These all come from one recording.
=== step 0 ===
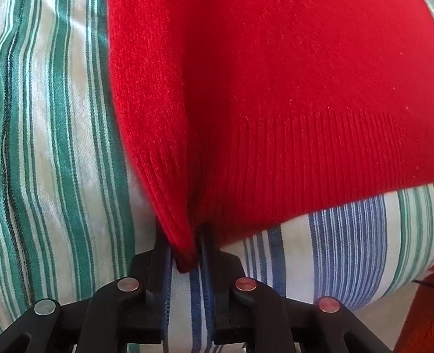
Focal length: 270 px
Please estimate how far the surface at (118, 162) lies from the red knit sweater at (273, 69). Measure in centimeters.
Roughly 7.9 centimetres
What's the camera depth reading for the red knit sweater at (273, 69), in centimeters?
Roughly 11.6 centimetres
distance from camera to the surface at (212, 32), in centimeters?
Roughly 11.0 centimetres
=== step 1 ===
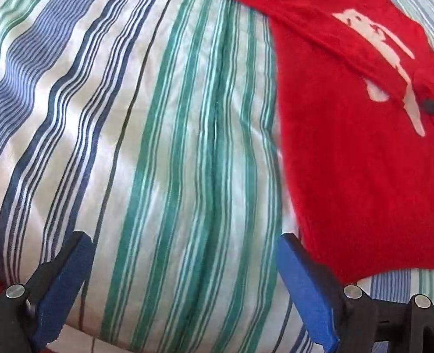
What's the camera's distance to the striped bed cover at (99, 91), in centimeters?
Roughly 15.9 centimetres
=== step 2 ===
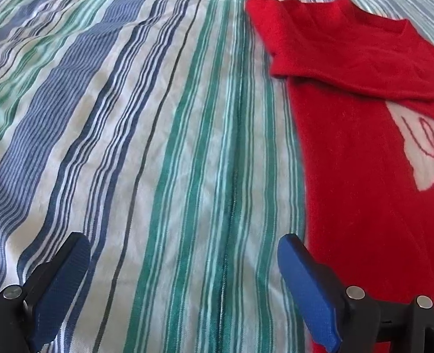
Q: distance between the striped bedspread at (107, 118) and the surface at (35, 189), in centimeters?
Roughly 7.2 centimetres
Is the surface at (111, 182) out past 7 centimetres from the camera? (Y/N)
Y
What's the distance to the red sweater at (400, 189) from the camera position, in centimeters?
Roughly 17.1 centimetres
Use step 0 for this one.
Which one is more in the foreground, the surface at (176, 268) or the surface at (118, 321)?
The surface at (118, 321)
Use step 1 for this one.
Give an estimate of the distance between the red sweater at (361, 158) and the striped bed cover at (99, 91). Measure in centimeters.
Roughly 21.0 centimetres
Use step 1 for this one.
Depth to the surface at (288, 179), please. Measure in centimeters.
Roughly 16.9 centimetres
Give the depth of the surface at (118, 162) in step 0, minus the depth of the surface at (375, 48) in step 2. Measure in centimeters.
-18.0 centimetres
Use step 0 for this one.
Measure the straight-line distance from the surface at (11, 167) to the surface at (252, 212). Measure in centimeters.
Roughly 9.8 centimetres
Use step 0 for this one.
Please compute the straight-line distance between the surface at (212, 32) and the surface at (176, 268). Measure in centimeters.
Roughly 10.2 centimetres
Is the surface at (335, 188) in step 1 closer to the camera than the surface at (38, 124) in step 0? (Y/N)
N
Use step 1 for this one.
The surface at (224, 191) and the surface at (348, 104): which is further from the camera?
The surface at (348, 104)
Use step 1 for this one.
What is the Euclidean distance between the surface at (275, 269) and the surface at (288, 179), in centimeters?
Roughly 5.7 centimetres
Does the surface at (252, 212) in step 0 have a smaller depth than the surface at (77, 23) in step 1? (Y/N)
Y
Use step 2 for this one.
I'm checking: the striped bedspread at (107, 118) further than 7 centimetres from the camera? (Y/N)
Y
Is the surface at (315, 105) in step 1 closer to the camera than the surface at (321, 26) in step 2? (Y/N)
Y
